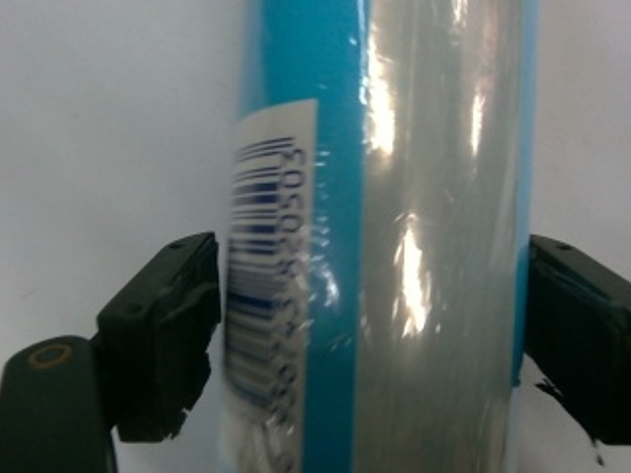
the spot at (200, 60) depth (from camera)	124 millimetres.
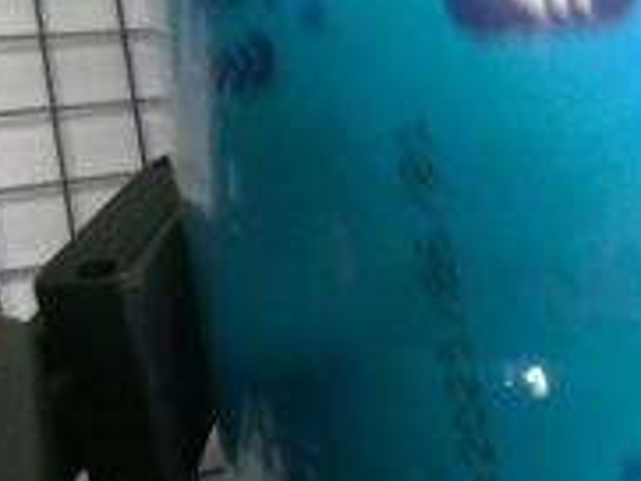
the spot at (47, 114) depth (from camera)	155 millimetres.
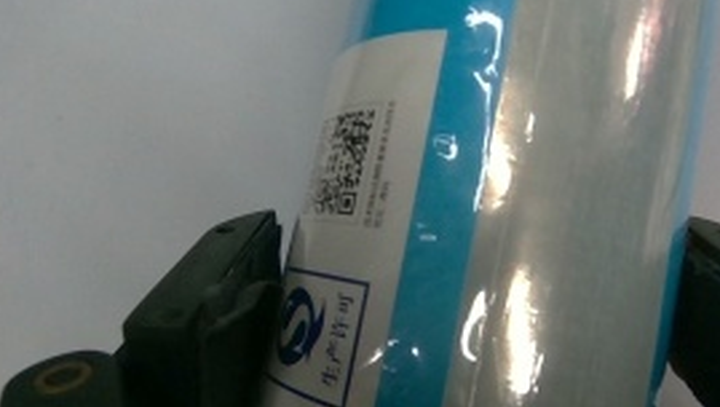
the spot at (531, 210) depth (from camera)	67 millimetres.
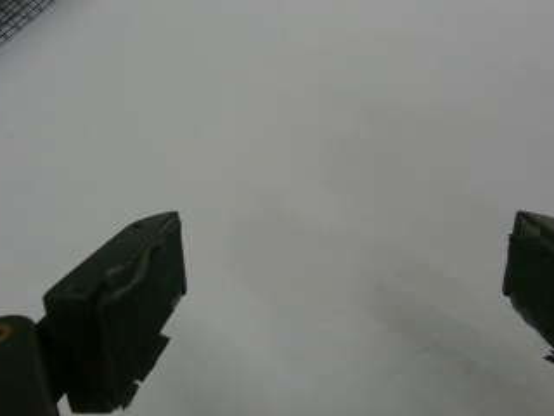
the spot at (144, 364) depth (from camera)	77 millimetres.
